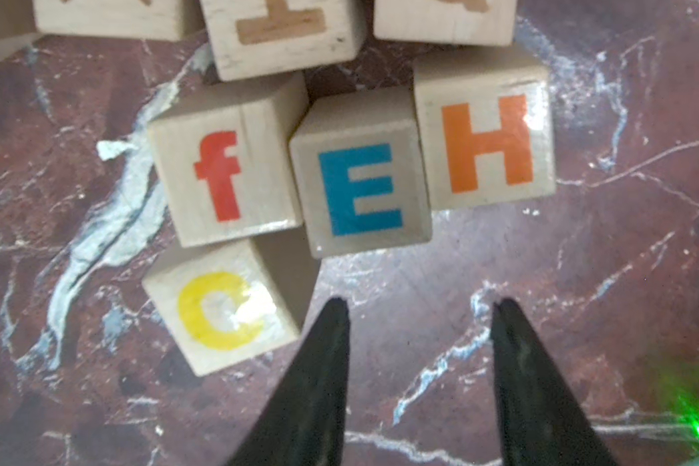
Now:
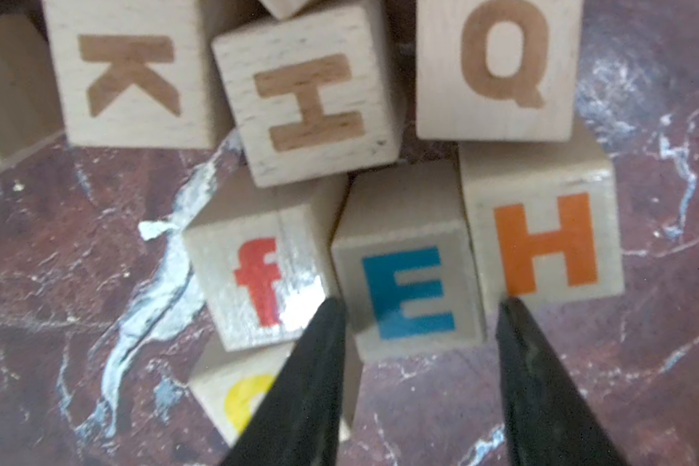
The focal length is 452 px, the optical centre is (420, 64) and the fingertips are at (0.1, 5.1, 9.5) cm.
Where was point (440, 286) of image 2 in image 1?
[390, 182]
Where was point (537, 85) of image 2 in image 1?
out of view
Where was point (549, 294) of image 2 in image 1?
[489, 193]
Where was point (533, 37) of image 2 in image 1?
out of view
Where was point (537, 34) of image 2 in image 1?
out of view
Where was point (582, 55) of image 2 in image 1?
out of view
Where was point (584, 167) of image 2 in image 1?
[523, 72]
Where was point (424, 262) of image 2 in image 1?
[376, 158]
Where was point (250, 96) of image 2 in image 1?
out of view
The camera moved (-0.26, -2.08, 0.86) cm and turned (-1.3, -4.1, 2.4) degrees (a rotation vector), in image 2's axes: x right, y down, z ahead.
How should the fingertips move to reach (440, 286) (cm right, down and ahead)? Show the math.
Same point in image 1: (390, 182)
Lens distortion: small
Without the rotation = (390, 182) rotated by (1.3, 4.1, -2.4) degrees = (427, 171)
Parallax in y = 171 - 286 = -115 px
Pixels from centre = 171 - 64 = 107 px
Depth = (focal length * move down - pixels from centre * move ahead) / parallax = (452 * (-2.08) - 107 * 0.86) / (-115) = (-940.16 - 92.02) / (-115) = -1032.18 / (-115) = 9.0 cm
Right of the camera ~ 0.4 cm
Down from the camera ~ 4.1 cm
From the fingertips = (right, down, depth) - fingertips = (0.4, 4.1, 9.0) - (0.1, 5.1, 9.5) = (0.3, -1.0, -0.5) cm
If I closed now, would that point be between the fingertips? maybe
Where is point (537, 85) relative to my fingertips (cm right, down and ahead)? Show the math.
Same point in image 1: out of view, so can't triangulate
Depth ~ 8.4 cm
Right of the camera = (x - centre x) * depth / focal length = (537 - 420) * 8.4 / 452 = 2.2 cm
Down from the camera = (y - centre y) * depth / focal length = (85 - 64) * 8.4 / 452 = 0.4 cm
From the fingertips = (right, down, depth) - fingertips = (2.2, 0.4, 8.4) - (0.1, 5.1, 9.5) = (2.1, -4.7, -1.1) cm
If I closed now, would that point be between the fingertips? no
